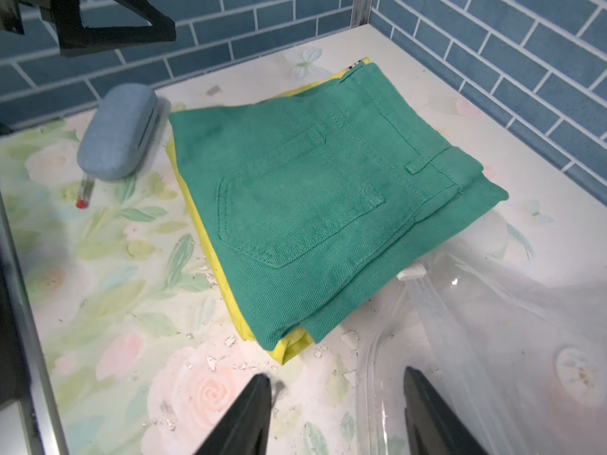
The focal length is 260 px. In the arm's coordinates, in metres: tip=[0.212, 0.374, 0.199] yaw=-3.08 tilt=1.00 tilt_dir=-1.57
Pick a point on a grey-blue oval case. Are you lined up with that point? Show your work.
Grey-blue oval case: pixel (119, 132)
Where the gripper would land if lowered vertically: (314, 392)
Gap right in the picture ≈ -0.265 m
Gap up in the picture ≈ 0.269 m
Picture right, in the arm's axes = (cos(yaw), sin(yaw)) = (cos(-3.08), sin(-3.08)) = (-0.998, -0.062)
Picture up, in the arm's axes = (-sin(yaw), cos(yaw)) = (0.062, -0.998)
Move = gap right * picture right + gap up * picture up = -0.265 * (-0.998, -0.062) + 0.269 * (0.062, -0.998) = (0.281, -0.252) m
Target = tip + move = (0.212, 0.374) + (0.281, -0.252) = (0.493, 0.122) m
Distance to move = sqrt(0.281^2 + (-0.252)^2) = 0.377 m
Lined up (within 0.02 m)? 0.377 >= 0.02, so no
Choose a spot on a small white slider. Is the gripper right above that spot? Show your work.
Small white slider: pixel (412, 271)
Where the gripper would land if lowered vertically: (314, 392)
Gap right in the picture ≈ 0.081 m
Gap up in the picture ≈ 0.087 m
Picture right, in the arm's axes = (cos(yaw), sin(yaw)) = (cos(-3.08), sin(-3.08)) = (-0.998, -0.062)
Picture up, in the arm's axes = (-sin(yaw), cos(yaw)) = (0.062, -0.998)
Move = gap right * picture right + gap up * picture up = 0.081 * (-0.998, -0.062) + 0.087 * (0.062, -0.998) = (-0.075, -0.092) m
Target = tip + move = (0.212, 0.374) + (-0.075, -0.092) = (0.137, 0.282) m
Distance to move = sqrt((-0.075)^2 + (-0.092)^2) = 0.119 m
Lined up (within 0.02 m)? 0.119 >= 0.02, so no
